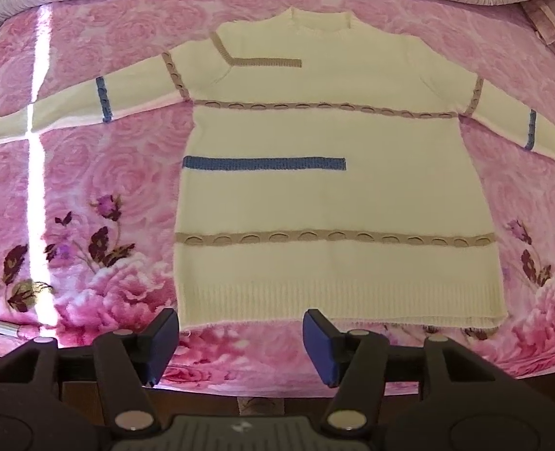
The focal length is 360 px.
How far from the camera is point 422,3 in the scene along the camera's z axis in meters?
0.709

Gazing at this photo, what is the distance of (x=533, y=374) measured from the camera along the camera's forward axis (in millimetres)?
426

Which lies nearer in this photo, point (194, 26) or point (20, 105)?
point (20, 105)

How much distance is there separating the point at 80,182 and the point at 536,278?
2.276ft

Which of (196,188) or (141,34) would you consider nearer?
(196,188)

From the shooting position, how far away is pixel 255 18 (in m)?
0.657

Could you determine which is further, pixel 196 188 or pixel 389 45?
pixel 389 45

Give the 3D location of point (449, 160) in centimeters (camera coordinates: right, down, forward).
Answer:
(27.0, -10.2, 52.1)

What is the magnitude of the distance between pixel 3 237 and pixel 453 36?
3.118 ft

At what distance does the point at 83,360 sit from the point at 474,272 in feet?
1.578

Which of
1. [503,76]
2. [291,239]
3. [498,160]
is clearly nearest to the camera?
[291,239]

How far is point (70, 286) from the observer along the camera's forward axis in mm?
412

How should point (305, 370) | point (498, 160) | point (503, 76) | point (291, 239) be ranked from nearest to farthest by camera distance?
point (305, 370), point (291, 239), point (498, 160), point (503, 76)

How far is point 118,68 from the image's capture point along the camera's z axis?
1.966 ft

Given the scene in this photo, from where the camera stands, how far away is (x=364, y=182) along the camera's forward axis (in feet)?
1.601

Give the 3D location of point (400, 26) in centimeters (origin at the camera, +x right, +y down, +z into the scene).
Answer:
(27.3, -42.6, 66.8)

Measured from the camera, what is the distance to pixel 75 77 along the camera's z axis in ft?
1.929

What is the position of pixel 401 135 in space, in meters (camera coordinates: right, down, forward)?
(0.196, -0.140, 0.535)

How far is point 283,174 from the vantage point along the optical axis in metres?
0.492

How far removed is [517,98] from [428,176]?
0.357 metres

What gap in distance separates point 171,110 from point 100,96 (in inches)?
5.86

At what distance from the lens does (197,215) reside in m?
0.466
